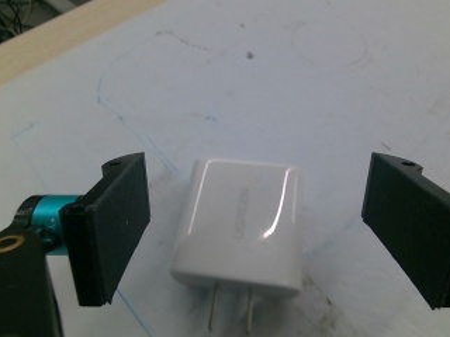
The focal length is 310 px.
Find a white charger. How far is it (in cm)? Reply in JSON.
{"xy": [238, 247], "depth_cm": 10.5}
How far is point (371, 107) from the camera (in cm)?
17.3
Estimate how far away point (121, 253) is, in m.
0.083
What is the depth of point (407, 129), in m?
0.164
